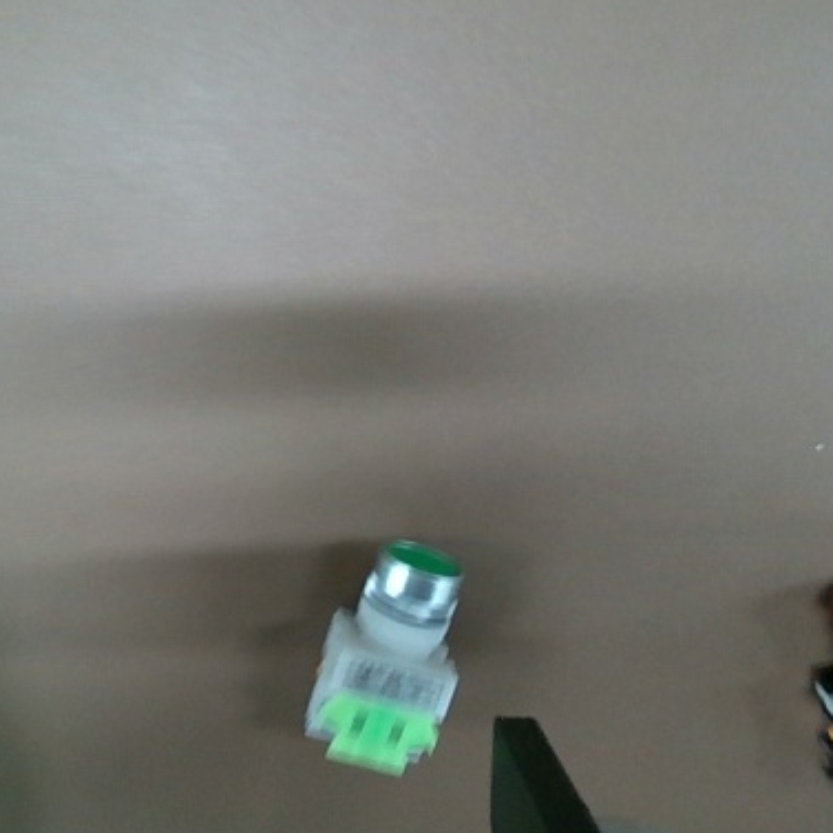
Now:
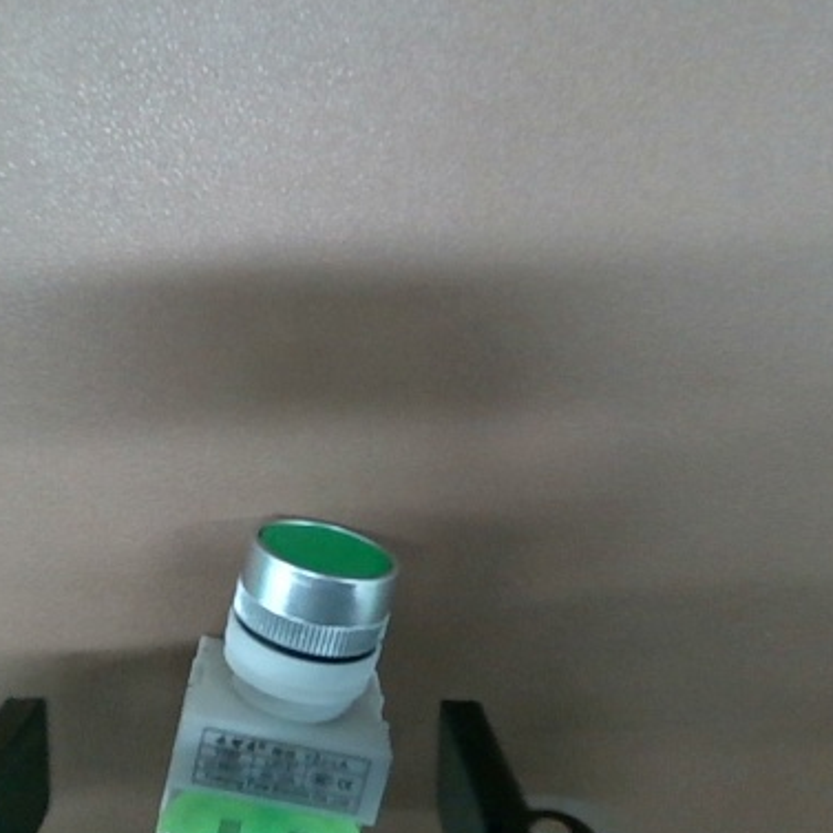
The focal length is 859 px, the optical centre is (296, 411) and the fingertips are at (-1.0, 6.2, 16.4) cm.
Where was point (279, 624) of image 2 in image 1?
[394, 603]
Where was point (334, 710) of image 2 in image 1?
[424, 653]
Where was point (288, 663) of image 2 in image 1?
[397, 626]
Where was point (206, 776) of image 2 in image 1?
[349, 689]
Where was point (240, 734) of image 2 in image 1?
[371, 664]
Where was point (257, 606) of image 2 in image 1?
[382, 593]
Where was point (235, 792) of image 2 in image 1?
[364, 698]
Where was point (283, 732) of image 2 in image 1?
[395, 665]
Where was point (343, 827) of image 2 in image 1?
[424, 722]
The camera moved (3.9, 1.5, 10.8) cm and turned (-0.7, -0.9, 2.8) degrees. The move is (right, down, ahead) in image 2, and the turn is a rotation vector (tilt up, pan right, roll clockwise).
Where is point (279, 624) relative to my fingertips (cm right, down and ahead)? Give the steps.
Match in image 1: (394, 603)
Lens distortion: small
With the camera's turn undone = (394, 603) rotated by (0.7, 0.9, -2.8) degrees = (416, 587)
Shift in x = 416 - 279 = 137 px
Pixels from centre = 416 - 296 = 120 px
Depth = (focal length * move right - pixels from centre * move ahead) / shift = (859 * 3.9 - 120 * 10.8) / 137 = (3350.1 - 1296) / 137 = 2054.1 / 137 = 15.0 cm
Right of the camera = (x - centre x) * depth / focal length = (279 - 296) * 15.0 / 859 = -0.3 cm
Down from the camera = (y - centre y) * depth / focal length = (624 - 411) * 15.0 / 859 = 3.7 cm
Offset = (right, down, depth) - fingertips = (-0.3, 3.7, 15.0) - (-1.0, 6.2, 16.4) = (0.7, -2.5, -1.4) cm
Would closing now pinch that exact spot? no
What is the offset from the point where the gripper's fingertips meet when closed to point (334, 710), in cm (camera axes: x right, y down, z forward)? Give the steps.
Match in image 1: (424, 653)
Lens distortion: small
With the camera's turn undone = (424, 653) rotated by (0.7, 0.9, -2.8) degrees = (449, 635)
Shift in x = 449 - 334 = 115 px
Pixels from centre = 449 - 296 = 153 px
Depth = (focal length * move right - pixels from centre * move ahead) / shift = (859 * 3.9 - 153 * 10.8) / 115 = (3350.1 - 1652.4) / 115 = 1697.7 / 115 = 14.8 cm
Right of the camera = (x - centre x) * depth / focal length = (334 - 296) * 14.8 / 859 = 0.7 cm
Down from the camera = (y - centre y) * depth / focal length = (710 - 411) * 14.8 / 859 = 5.2 cm
Offset = (right, down, depth) - fingertips = (0.7, 5.2, 14.8) - (-1.0, 6.2, 16.4) = (1.7, -1.0, -1.6) cm
Would closing now pinch that exact spot? maybe
